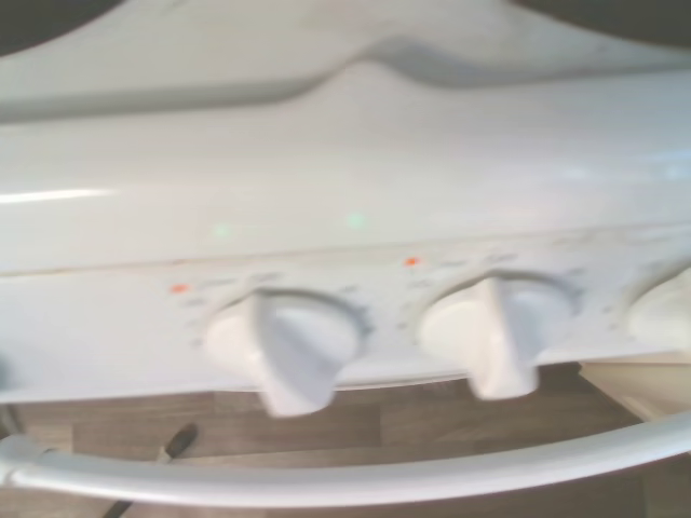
Question: Which is closer to where the photo was taken from, the oven-door handle at 356,475 or the spot at 134,283?
Answer: spot at 134,283

Question: Does the spot at 119,288 lie beyond 80 millimetres of the camera?
Answer: Yes

Question: For this image, determine the depth of the spot at 462,467. [mm] Number only.
Answer: 290

Question: the spot at 362,94 or the spot at 505,430 nearer to camera
Answer: spot at 362,94

Question: At what distance from the camera does the spot at 1,152 appear in mm? Number only.
Answer: 160

Question: Give the 3D distance separating the spot at 134,283 and the spot at 1,152. [mm] Number only.
Answer: 49

